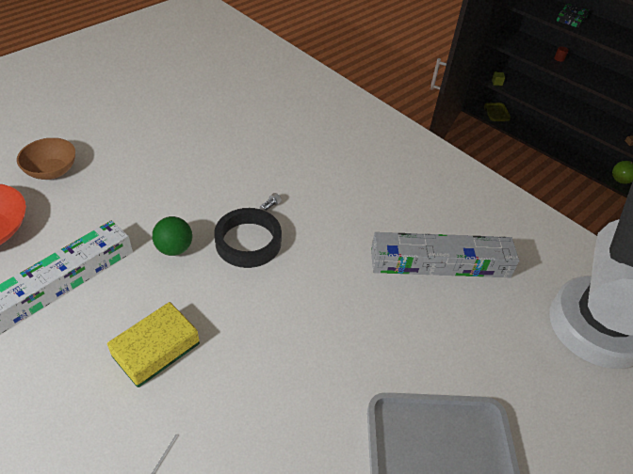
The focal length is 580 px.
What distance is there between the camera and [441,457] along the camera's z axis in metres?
0.661

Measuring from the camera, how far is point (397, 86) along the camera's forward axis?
92.95 inches

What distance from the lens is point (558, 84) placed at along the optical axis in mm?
2116

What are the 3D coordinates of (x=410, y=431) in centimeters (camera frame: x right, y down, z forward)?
(10.9, 22.6, 68.0)

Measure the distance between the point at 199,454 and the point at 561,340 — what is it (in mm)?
484

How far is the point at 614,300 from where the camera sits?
0.684 m

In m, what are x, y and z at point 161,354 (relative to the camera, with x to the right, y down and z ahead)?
(-0.186, 0.141, 0.692)

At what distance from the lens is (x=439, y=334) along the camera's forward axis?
0.775 metres

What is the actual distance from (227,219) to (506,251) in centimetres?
40.3

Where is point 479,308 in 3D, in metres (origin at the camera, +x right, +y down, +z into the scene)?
(0.225, 0.098, 0.808)

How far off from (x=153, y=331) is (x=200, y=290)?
10.5cm

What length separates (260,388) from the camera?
706 millimetres

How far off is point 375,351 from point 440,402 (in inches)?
4.02

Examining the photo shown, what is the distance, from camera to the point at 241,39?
4.078 ft

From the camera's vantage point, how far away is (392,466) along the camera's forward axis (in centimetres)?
65.0

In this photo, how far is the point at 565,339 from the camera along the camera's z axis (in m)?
0.766
